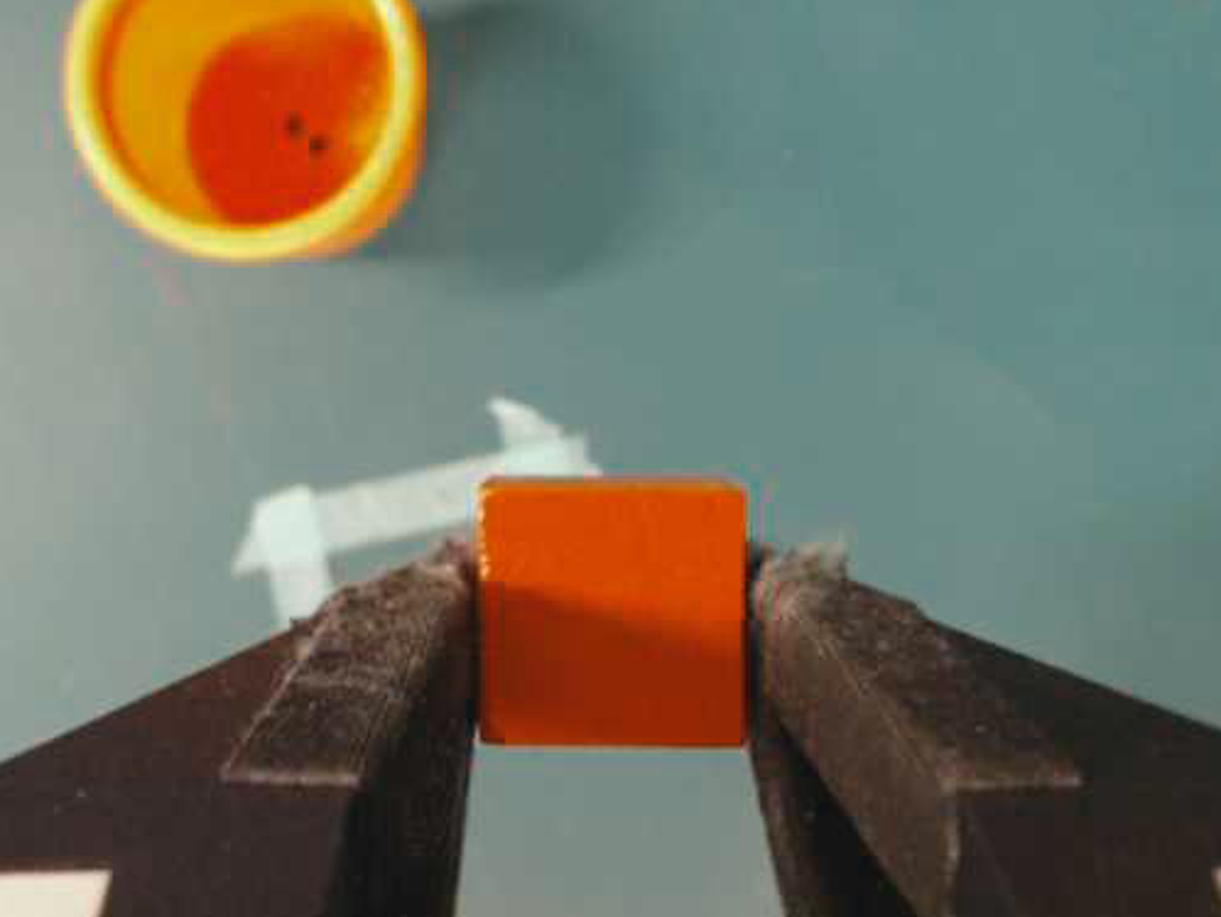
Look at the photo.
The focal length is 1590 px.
(1) How wide does the tiny orange block at (611, 579) measure? [cm] Answer in JSON.
Solution: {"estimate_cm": 2.2}
(2) I want to know how far the tiny orange block at (611, 579) is from the camera. [cm] Answer in JSON.
Solution: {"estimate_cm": 13.5}
